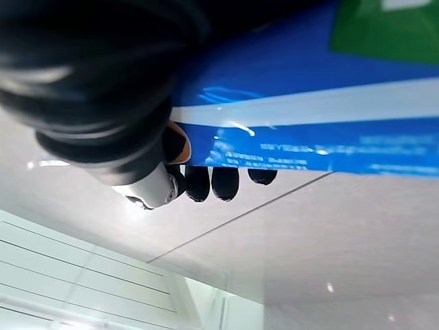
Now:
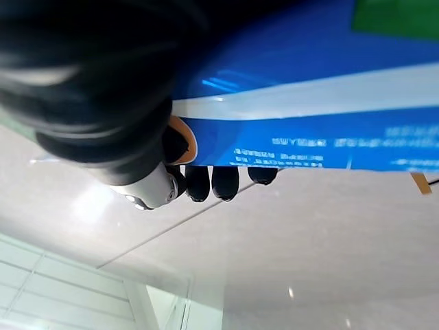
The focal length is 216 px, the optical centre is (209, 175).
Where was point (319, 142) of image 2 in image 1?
moved
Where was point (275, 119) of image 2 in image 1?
moved
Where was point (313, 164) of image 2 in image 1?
on the gripper
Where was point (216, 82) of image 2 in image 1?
moved
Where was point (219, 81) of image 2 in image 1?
moved
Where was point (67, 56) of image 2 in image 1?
on the gripper
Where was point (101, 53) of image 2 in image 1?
on the gripper
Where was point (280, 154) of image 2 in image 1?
on the gripper
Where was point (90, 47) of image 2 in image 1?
on the gripper
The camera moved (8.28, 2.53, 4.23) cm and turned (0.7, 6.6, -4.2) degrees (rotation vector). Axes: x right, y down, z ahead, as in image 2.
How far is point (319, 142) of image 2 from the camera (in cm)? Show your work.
Same point in image 1: it moved, so can't triangulate
Depth: about 6.2 cm
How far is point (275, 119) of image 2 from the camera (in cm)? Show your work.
Same point in image 1: it moved, so can't triangulate
Depth: about 6.4 cm
